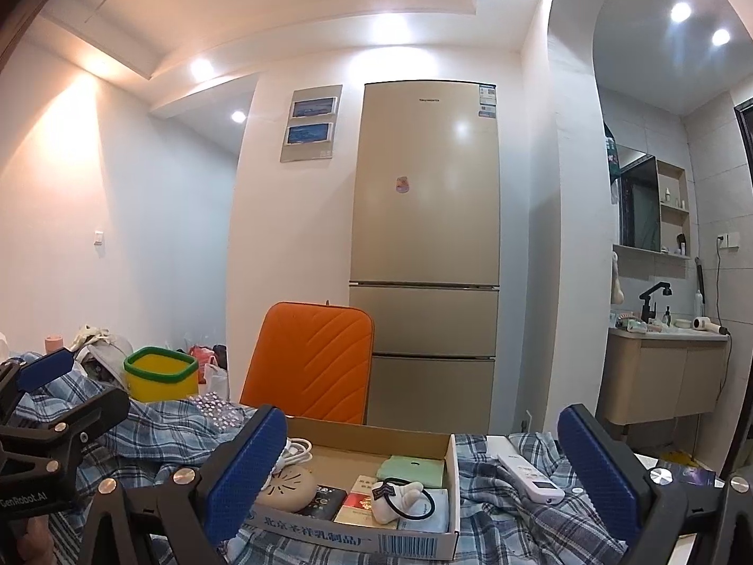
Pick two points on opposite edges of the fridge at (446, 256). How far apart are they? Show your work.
True size ≈ 50.4 cm
Opposite edges: (352, 253), (499, 259)
Size in the image = √((499 - 352)² + (259 - 253)²) = 147 px
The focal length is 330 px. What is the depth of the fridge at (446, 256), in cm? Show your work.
Distance = focal length × true size / size in the image = 330 × 50.4 / 147 = 113.1 cm
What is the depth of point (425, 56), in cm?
149.0
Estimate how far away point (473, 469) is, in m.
0.369
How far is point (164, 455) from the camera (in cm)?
25.4
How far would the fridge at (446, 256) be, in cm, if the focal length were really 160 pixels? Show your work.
Distance = focal length × true size / size in the image = 160 × 50.4 / 147 = 54.9 cm
